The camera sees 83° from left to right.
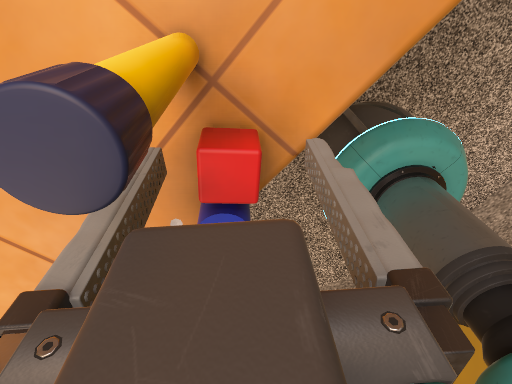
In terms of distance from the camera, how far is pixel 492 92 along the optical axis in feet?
3.192

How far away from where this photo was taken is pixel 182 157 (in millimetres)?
215

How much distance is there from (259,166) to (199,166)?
1.45 inches

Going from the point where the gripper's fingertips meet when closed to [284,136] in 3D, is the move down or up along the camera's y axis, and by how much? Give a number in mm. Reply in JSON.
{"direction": "up", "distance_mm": 20}

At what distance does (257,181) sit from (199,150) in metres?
0.041

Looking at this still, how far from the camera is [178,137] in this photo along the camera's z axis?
207 mm

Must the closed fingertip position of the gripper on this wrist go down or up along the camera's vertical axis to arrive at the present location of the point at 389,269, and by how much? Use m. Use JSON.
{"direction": "down", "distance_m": 0.042}

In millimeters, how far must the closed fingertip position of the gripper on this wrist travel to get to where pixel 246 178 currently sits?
21

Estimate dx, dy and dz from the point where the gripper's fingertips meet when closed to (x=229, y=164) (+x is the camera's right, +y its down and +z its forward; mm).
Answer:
(-4, 4, 9)

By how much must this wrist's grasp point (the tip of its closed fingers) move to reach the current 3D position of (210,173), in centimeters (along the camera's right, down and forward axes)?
(-1.6, 0.9, 1.2)

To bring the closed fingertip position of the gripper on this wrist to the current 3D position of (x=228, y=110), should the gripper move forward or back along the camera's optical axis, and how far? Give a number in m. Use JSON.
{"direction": "forward", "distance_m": 0.032}

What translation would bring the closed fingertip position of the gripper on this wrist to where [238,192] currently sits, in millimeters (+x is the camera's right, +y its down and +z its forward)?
(1, 21, 21)

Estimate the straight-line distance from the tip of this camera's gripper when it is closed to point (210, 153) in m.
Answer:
0.016

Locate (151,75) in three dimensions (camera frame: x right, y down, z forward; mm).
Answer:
(-30, -34, 84)

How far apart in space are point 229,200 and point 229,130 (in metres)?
0.049

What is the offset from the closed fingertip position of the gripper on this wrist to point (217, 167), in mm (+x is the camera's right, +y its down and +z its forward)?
(-12, 6, 10)

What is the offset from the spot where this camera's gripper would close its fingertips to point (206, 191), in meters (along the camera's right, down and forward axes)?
(-0.020, 0.020, 0.019)

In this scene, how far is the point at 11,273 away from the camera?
266mm

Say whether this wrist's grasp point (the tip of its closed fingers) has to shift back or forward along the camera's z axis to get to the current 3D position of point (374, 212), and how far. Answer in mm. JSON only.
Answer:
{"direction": "back", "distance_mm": 63}

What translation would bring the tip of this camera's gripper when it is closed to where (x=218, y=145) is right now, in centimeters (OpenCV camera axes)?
(-1.1, -0.8, 0.9)
